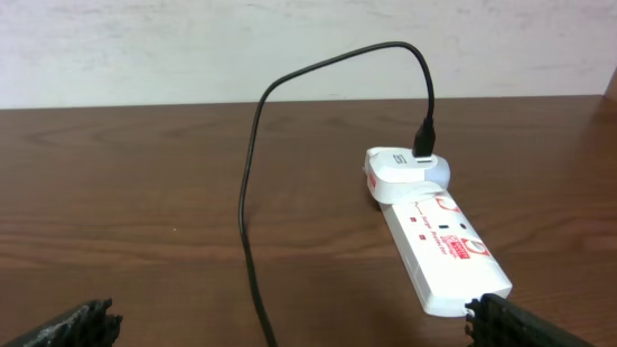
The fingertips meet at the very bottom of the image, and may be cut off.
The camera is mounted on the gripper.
In gripper-forward terms, how far away is the black plug from the tips? I need it in inches. ~9.5in
fingertips—the white adapter @ (455, 270) distance? I need it in inches. ~8.1in
Need the left-right offset of the black plug wrt the fingertips. I need it in inches. right 4.9in
